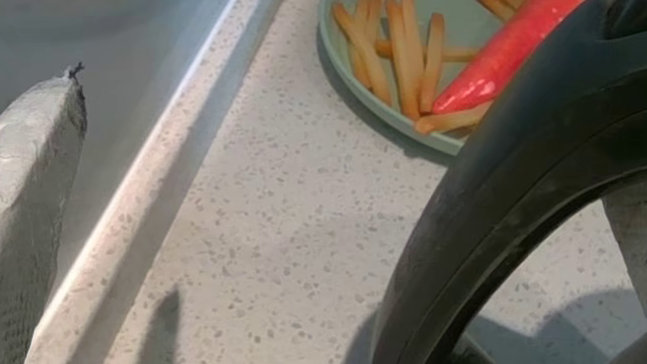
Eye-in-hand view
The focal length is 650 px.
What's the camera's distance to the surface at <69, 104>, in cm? 12.0
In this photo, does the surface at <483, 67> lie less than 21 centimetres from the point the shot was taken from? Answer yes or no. no
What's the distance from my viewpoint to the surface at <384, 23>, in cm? 41.3
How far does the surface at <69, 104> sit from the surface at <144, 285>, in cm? 17.9
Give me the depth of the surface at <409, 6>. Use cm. 39.8
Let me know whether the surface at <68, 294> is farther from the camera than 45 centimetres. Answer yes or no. no
